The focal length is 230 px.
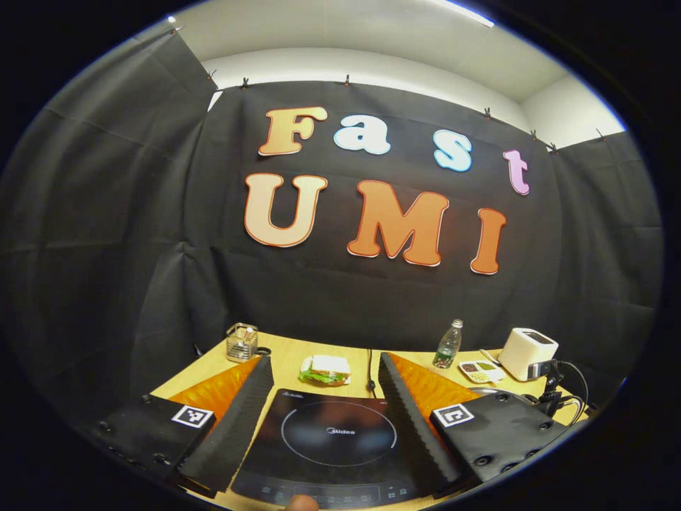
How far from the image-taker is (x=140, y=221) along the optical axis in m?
0.488

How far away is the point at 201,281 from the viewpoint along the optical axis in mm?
731

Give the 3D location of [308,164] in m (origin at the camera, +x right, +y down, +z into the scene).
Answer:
(-0.117, -0.404, 0.814)

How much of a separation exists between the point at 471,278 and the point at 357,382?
2.058ft

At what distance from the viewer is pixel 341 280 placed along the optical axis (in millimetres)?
802

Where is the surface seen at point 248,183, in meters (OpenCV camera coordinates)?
(-0.359, -0.327, 0.806)

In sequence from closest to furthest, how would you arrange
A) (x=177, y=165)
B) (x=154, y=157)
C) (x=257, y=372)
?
(x=257, y=372)
(x=154, y=157)
(x=177, y=165)

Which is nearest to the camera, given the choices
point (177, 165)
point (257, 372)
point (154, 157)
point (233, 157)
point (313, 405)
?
point (257, 372)

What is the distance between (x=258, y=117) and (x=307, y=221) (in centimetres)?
64.4

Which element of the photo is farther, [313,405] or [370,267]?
[370,267]

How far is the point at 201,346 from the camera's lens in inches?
29.02

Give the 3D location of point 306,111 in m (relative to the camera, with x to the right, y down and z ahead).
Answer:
(-0.137, -0.751, 0.833)

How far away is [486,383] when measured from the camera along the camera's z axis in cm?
46.6

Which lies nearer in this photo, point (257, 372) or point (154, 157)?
point (257, 372)

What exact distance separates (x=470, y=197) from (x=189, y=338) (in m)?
1.307

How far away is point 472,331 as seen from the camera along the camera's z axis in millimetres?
817

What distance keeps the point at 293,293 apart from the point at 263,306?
0.442ft

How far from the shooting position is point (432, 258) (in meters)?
0.812

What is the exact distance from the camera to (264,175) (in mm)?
808

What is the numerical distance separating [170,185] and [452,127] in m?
1.255

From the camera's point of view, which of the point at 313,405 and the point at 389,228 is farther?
the point at 389,228

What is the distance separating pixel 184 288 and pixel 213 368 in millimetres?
397

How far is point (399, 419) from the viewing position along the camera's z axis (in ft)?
0.245
